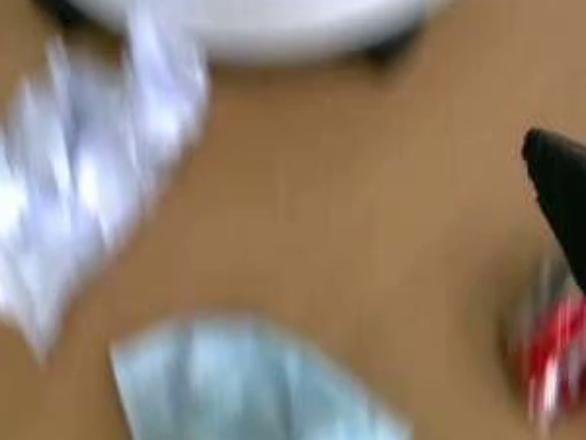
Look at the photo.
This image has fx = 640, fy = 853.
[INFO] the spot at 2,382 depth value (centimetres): 35
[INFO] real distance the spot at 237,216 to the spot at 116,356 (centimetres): 10
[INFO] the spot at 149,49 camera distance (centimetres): 35
